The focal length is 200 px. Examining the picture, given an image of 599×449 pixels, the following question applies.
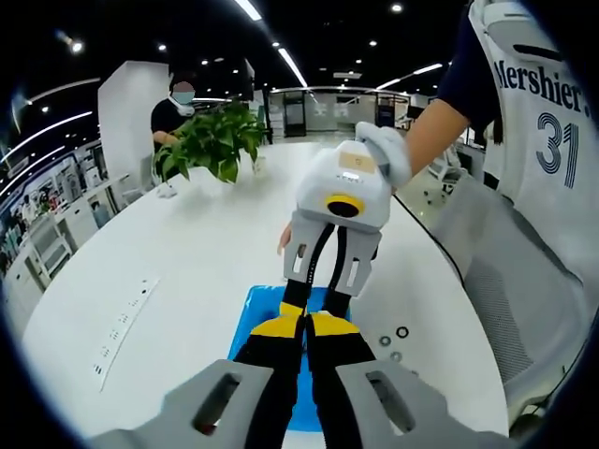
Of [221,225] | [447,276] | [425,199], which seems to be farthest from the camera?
[425,199]

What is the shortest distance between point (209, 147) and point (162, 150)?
0.616 ft

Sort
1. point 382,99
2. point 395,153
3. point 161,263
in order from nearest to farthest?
point 395,153, point 161,263, point 382,99

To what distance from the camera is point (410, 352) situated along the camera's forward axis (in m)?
0.185

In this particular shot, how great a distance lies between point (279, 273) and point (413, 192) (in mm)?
2896

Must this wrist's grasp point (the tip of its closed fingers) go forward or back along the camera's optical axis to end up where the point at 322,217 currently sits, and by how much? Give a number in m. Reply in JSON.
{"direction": "forward", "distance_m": 0.054}

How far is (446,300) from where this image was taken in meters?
0.240

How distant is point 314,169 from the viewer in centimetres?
12.9

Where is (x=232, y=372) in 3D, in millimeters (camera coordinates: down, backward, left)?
(49, -49, 23)

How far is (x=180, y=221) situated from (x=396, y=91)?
663.9cm

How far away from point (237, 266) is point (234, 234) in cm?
11.6

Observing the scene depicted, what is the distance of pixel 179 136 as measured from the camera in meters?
0.545

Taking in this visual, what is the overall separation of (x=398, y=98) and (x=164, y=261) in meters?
6.712

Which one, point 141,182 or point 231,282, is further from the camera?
point 141,182

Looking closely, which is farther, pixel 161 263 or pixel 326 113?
pixel 326 113

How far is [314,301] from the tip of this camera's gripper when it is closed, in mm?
130

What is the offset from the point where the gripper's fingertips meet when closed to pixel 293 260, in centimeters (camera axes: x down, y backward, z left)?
(-2.7, -6.0, 1.2)

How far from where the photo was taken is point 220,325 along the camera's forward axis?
0.780 feet

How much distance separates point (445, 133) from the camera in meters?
0.209

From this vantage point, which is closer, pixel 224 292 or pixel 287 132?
pixel 224 292

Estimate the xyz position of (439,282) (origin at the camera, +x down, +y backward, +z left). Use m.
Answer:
(0.100, -0.274, -0.238)

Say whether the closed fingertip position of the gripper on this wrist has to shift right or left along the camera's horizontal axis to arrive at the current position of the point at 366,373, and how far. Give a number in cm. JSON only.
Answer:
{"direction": "right", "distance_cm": 1.8}

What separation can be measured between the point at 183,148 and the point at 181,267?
1.249ft

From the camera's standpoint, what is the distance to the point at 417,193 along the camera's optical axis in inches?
100.75

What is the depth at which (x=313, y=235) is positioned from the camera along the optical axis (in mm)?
178

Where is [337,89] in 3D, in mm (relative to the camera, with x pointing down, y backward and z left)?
(-4080, -4822, -1039)

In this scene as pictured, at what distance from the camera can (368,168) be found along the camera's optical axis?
0.123m
